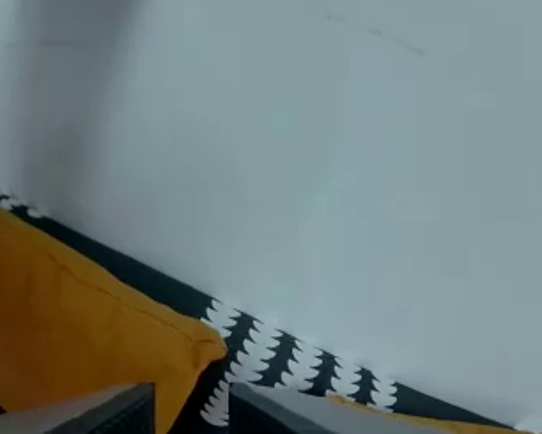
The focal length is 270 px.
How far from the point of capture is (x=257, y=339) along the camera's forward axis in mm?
327

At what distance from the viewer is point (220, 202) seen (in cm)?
31.0

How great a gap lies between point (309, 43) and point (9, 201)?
1.752ft

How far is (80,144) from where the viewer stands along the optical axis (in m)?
0.31

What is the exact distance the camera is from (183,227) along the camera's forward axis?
1.074ft

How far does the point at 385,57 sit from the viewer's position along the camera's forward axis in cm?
23.9

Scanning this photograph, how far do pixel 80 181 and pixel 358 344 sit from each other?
0.46m

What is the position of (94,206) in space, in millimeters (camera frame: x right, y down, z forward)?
(-254, -22, 335)

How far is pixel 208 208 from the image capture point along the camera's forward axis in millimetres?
315

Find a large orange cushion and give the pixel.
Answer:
[41, 312]

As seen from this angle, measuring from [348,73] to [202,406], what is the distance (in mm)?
438

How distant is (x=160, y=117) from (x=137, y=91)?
4.5 centimetres

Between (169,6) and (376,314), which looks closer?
(169,6)

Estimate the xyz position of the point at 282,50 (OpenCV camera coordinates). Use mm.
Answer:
(18, -161, 249)

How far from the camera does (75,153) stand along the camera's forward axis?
0.31 m

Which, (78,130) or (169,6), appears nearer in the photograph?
(169,6)

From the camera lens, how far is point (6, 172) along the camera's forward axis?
338 millimetres
